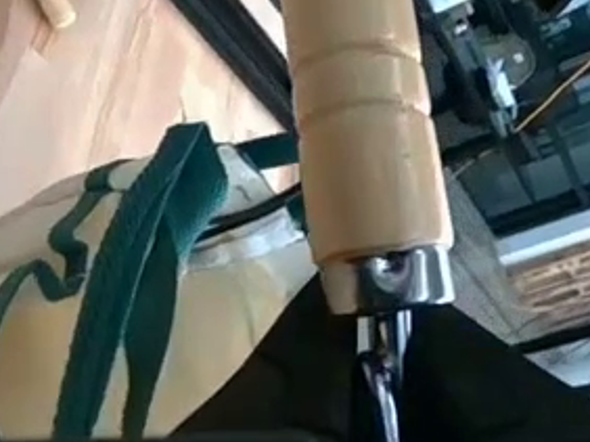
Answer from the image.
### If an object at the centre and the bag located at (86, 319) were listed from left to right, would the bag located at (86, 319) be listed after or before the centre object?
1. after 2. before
2. before

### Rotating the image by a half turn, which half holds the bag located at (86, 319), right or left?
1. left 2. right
2. right

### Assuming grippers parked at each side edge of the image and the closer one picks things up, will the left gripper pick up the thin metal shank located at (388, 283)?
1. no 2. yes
1. no

